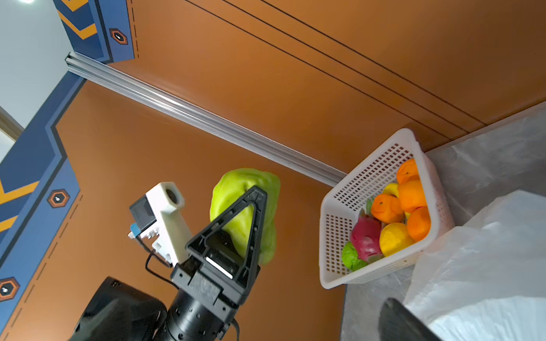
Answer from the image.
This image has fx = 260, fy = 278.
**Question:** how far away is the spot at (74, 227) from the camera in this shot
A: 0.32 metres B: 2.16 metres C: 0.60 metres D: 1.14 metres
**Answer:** C: 0.60 metres

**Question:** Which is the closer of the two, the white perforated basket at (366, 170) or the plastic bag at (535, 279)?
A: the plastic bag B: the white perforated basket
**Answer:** A: the plastic bag

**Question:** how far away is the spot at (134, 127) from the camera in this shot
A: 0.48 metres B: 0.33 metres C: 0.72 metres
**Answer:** C: 0.72 metres

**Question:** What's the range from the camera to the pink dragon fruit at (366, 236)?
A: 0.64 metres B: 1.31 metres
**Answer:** A: 0.64 metres

